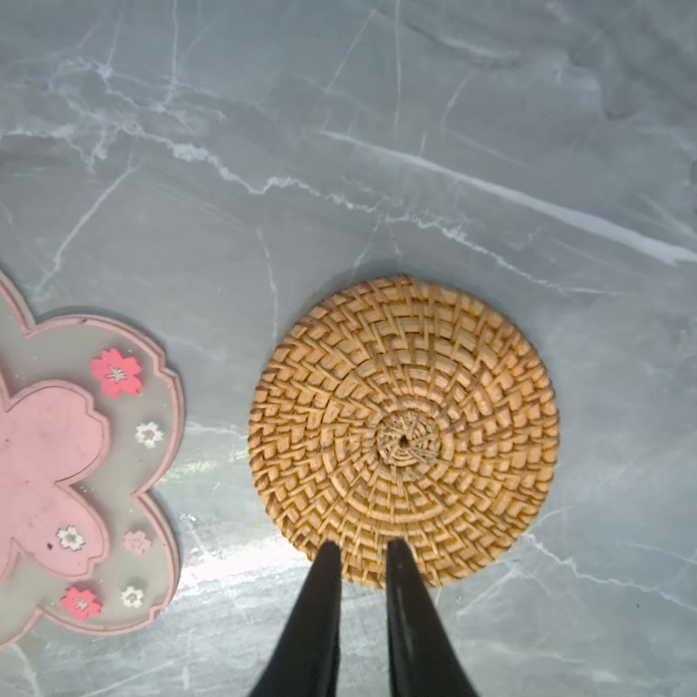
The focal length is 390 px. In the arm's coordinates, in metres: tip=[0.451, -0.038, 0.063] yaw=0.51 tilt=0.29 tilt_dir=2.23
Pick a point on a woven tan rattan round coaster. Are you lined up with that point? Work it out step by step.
Woven tan rattan round coaster: at (404, 434)
Going straight down, the gripper lands at: (363, 466)
Error right in the image: about 0.014 m
Error up in the image: about 0.011 m
Image right, in the arm's axes = (cos(yaw), sin(yaw)) = (cos(0.51), sin(0.51)) = (0.873, 0.488)
Image up, in the arm's axes = (-sin(yaw), cos(yaw)) = (-0.488, 0.873)
Move = error right * image right + error up * image up = 0.014 * (0.873, 0.488) + 0.011 * (-0.488, 0.873) = (0.007, 0.016) m
Target = tip + move = (0.451, -0.038) + (0.007, 0.016) = (0.458, -0.022) m
Distance to move = sqrt(0.007^2 + 0.016^2) = 0.017 m
Lined up (within 0.02 m)? 0.017 < 0.02, so yes
